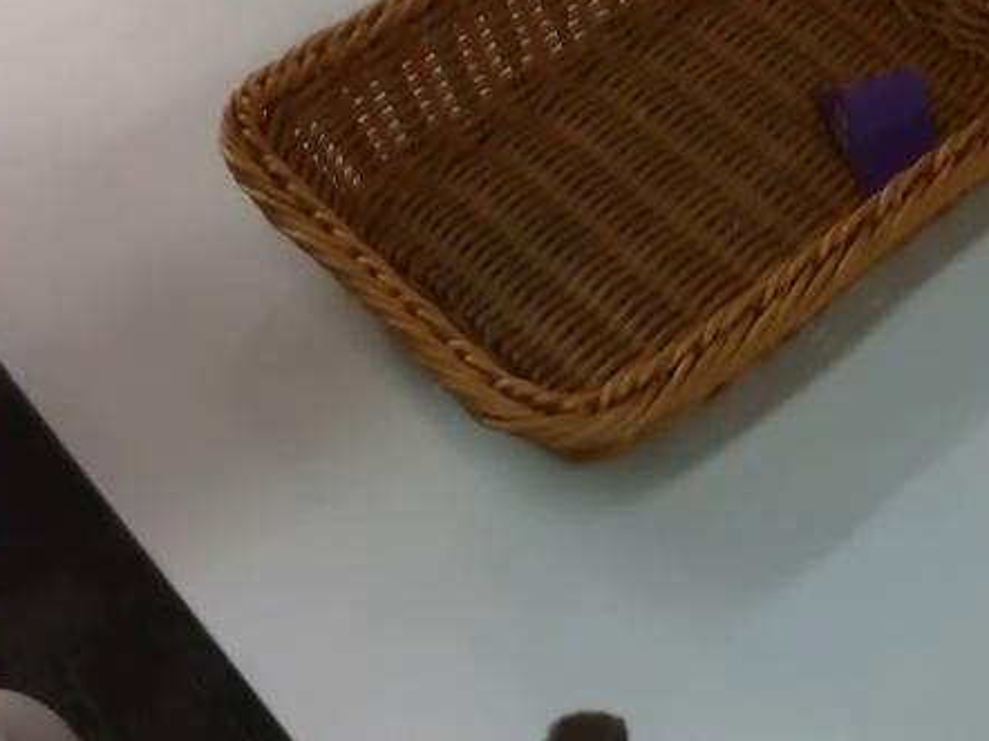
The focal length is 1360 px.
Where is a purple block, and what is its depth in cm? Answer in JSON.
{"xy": [880, 113], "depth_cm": 48.5}
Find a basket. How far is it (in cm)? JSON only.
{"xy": [562, 162], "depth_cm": 50.9}
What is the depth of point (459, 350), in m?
0.394
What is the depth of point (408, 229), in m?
0.491
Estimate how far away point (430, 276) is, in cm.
47.9
